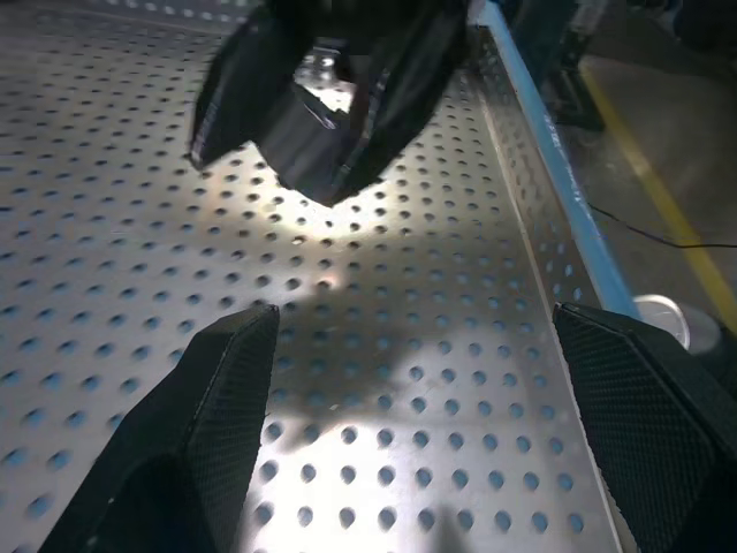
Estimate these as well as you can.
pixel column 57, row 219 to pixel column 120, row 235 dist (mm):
37
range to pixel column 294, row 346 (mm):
209
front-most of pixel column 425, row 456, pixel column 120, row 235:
pixel column 425, row 456
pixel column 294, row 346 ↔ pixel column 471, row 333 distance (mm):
87
